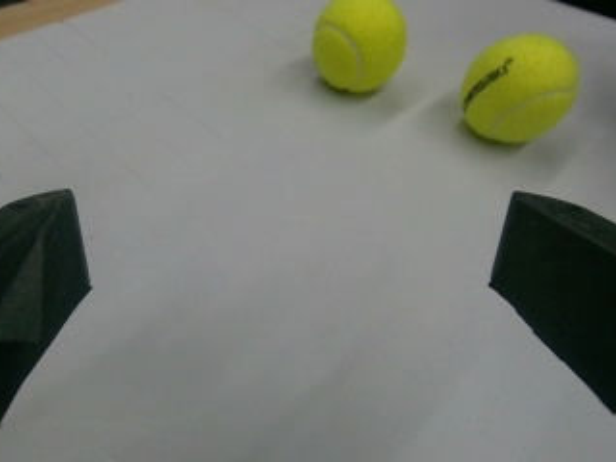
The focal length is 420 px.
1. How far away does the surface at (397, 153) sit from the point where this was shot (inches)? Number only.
11.1
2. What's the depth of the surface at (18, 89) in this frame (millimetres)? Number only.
279
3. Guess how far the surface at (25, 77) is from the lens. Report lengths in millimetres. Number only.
288
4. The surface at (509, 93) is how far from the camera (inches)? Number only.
10.2
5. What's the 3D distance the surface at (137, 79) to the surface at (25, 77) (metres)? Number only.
0.082
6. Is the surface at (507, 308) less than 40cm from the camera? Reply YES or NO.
YES
